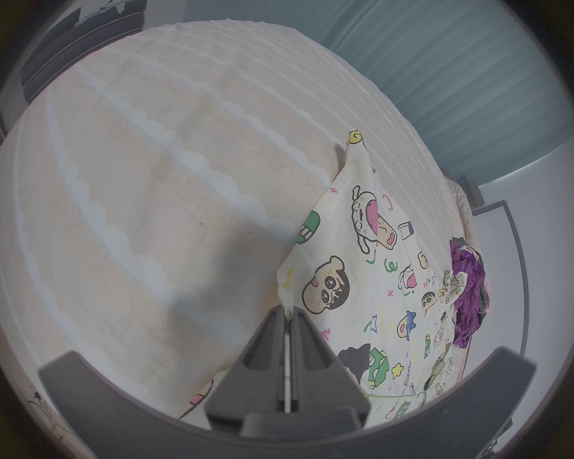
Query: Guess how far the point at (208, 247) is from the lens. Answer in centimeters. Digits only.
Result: 9
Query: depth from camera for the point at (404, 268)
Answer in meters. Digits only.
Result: 0.16
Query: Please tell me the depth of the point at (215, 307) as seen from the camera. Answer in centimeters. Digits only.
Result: 9
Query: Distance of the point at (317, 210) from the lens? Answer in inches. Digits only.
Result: 5
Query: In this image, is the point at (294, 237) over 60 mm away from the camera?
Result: Yes
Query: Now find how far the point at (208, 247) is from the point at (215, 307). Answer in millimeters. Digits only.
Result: 39
